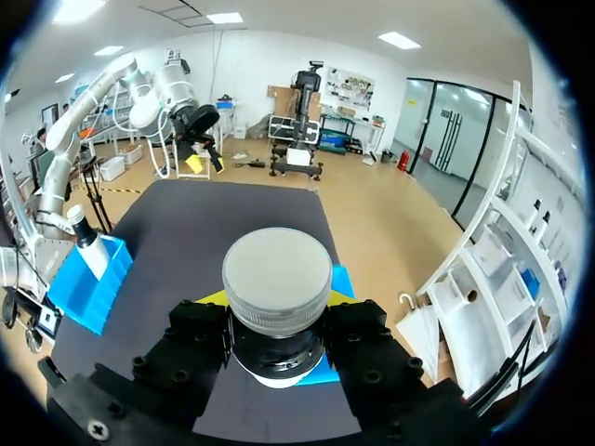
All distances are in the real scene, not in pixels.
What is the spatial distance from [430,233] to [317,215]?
7.287 feet

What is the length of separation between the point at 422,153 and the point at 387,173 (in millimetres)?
1038

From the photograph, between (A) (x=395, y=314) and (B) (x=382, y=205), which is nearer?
(A) (x=395, y=314)

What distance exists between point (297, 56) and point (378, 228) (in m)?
3.711

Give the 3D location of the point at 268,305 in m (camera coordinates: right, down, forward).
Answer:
(-0.007, 0.033, 0.068)

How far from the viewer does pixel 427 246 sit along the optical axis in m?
1.807

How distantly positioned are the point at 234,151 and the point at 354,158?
2350 mm

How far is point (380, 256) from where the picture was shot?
162.5cm

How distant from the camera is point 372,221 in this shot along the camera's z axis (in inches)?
80.73

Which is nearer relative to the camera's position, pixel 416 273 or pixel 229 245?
pixel 229 245

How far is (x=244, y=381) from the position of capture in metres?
0.239

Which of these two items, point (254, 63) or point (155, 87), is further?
point (254, 63)

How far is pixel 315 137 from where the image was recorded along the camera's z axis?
3.530 meters

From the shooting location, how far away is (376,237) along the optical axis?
184.7cm

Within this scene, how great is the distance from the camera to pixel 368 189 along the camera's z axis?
268.6 centimetres

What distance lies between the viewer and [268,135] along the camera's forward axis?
12.587ft

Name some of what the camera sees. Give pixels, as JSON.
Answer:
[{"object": "bottle", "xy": [277, 279]}]

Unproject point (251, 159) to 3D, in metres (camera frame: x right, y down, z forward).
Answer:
(-0.537, -0.893, 2.901)
